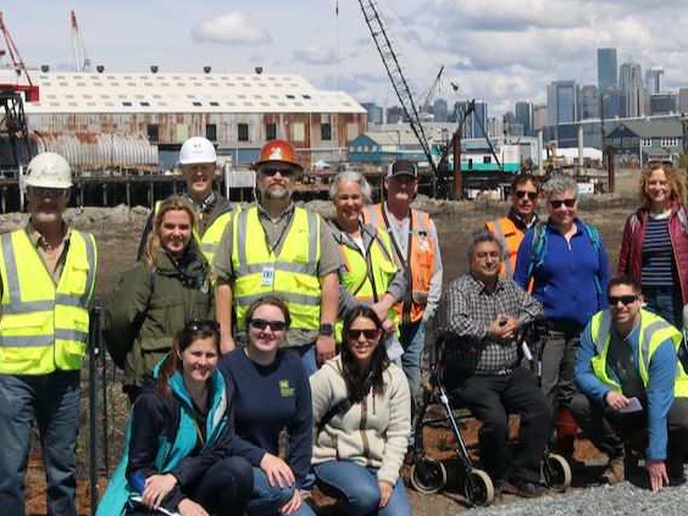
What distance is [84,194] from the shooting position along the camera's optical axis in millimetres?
58031

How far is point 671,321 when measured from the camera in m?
7.37

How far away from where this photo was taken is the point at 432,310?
7432 millimetres

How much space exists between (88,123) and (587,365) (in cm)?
6250

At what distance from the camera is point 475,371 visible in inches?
265

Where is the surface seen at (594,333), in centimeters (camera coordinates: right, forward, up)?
(147, 679, -44)

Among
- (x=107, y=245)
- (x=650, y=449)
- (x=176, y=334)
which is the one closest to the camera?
(x=176, y=334)

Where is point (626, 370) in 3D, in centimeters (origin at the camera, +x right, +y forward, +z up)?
(163, 667, -65)

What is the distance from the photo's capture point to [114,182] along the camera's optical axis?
188 ft

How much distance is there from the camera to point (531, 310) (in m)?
6.75

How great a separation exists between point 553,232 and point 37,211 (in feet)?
10.5

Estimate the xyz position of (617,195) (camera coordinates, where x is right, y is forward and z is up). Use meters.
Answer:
(14.40, 60.61, 3.27)

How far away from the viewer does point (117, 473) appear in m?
5.36

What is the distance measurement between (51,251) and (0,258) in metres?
0.24

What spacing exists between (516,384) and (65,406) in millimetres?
2522

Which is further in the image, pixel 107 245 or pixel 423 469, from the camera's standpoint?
pixel 107 245

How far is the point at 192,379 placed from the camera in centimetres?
527

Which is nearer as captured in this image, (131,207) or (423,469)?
(423,469)

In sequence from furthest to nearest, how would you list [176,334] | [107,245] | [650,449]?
[107,245], [650,449], [176,334]

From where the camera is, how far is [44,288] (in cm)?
554

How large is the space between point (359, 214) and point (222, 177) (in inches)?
1800

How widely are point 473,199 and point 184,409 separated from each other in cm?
5923

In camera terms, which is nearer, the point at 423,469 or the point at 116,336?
the point at 116,336
